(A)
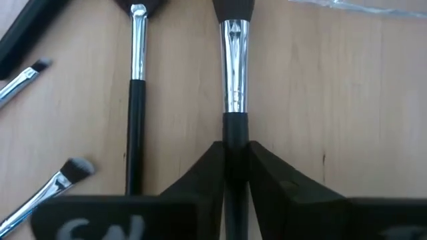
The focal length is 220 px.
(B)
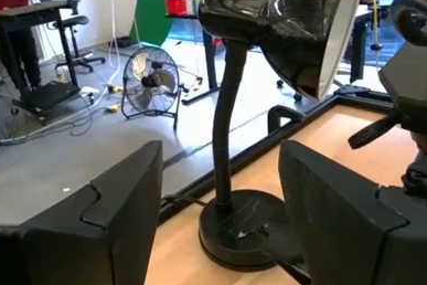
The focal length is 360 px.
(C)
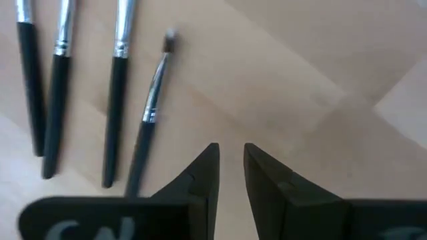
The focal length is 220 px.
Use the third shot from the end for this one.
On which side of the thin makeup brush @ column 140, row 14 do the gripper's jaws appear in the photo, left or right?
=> Right.
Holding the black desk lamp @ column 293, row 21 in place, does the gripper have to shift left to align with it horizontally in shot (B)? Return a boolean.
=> False
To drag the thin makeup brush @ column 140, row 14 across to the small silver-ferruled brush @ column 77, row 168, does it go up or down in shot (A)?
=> Down.
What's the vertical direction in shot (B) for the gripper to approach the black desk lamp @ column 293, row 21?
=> Up.
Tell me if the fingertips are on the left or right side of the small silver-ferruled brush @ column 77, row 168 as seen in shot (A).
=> Right.
